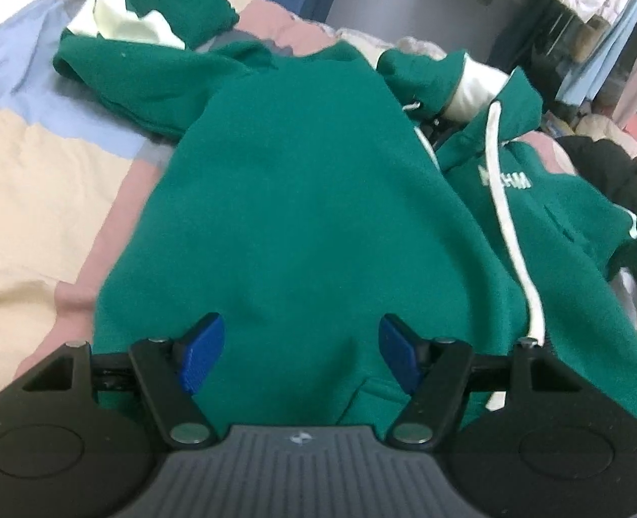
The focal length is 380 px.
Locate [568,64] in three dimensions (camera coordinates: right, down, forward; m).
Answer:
(1.159, -0.855, 1.275)

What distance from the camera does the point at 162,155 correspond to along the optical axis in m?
0.26

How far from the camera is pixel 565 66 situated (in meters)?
1.31

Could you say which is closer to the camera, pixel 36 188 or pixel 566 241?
pixel 36 188

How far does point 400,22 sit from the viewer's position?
6.433ft

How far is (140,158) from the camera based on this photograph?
0.813ft

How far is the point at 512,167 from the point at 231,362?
354 mm

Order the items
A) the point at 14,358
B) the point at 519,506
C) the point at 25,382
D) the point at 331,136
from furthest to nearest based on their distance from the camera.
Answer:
the point at 331,136 > the point at 14,358 > the point at 25,382 > the point at 519,506

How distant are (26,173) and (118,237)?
0.09 metres

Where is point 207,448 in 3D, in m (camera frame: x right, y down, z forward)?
(-0.019, 0.033, 0.058)

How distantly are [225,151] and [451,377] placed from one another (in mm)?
196

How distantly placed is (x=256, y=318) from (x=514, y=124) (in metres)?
0.39

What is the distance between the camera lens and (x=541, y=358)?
8.4 cm

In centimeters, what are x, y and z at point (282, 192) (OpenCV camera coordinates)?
(-2.2, -4.1, 22.8)

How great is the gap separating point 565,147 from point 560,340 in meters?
0.75

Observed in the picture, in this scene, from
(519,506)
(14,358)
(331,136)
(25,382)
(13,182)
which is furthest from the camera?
(331,136)

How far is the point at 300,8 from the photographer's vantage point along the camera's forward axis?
109.4 cm

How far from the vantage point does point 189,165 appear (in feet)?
0.72

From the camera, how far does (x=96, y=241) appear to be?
197mm

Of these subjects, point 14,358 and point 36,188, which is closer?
point 14,358

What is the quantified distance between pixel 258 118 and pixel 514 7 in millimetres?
2492

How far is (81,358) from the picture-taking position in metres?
0.08

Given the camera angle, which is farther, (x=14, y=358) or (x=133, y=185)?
(x=133, y=185)
